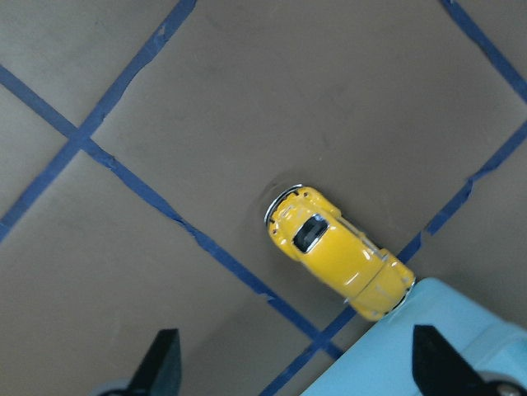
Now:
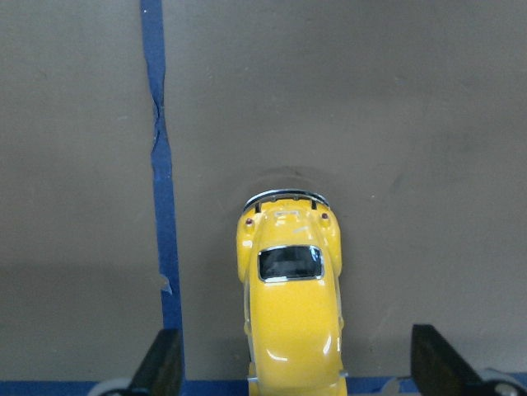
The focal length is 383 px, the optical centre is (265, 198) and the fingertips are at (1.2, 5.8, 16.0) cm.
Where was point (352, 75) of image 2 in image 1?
[252, 116]
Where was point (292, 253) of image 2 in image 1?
[307, 226]
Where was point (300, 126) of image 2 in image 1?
[254, 162]
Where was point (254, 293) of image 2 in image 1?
[307, 262]
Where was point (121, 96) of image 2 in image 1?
[160, 233]
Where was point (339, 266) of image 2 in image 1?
[336, 210]
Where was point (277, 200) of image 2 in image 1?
[277, 208]
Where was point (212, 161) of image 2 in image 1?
[229, 219]
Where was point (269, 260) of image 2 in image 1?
[300, 239]
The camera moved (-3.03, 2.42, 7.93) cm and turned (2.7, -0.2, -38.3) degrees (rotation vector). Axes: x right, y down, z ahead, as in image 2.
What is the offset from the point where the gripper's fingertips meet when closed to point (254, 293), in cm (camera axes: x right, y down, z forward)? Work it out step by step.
In image 1: (307, 262)
Lens distortion: small
Without the rotation = (307, 262) rotated by (-2.7, 0.2, 38.3) degrees = (254, 292)
Shift in y = 292 − 293 = -1 px, too small to triangulate
Depth ≈ 15.8 cm
Right of the camera = (x − centre x) × depth ÷ focal length = (254 − 265) × 15.8 ÷ 383 = -0.5 cm
Down from the camera = (y − centre y) × depth ÷ focal length = (293 − 198) × 15.8 ÷ 383 = 3.9 cm
Offset = (right, down, depth) − fingertips = (-0.5, 3.9, 15.8) − (1.2, 5.8, 16.0) = (-1.7, -1.9, -0.2) cm
Between the fingers? no
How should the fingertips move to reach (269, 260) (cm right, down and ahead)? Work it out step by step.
In image 1: (300, 239)
Lens distortion: small
Without the rotation = (300, 239) rotated by (-2.7, 0.2, 38.3) degrees = (262, 269)
Shift in y = 269 − 260 = 9 px, too small to triangulate
Depth ≈ 16.1 cm
Right of the camera = (x − centre x) × depth ÷ focal length = (269 − 265) × 16.1 ÷ 383 = 0.2 cm
Down from the camera = (y − centre y) × depth ÷ focal length = (260 − 198) × 16.1 ÷ 383 = 2.6 cm
Offset = (right, down, depth) − fingertips = (0.2, 2.6, 16.1) − (1.2, 5.8, 16.0) = (-1.0, -3.2, 0.1) cm
Between the fingers? no
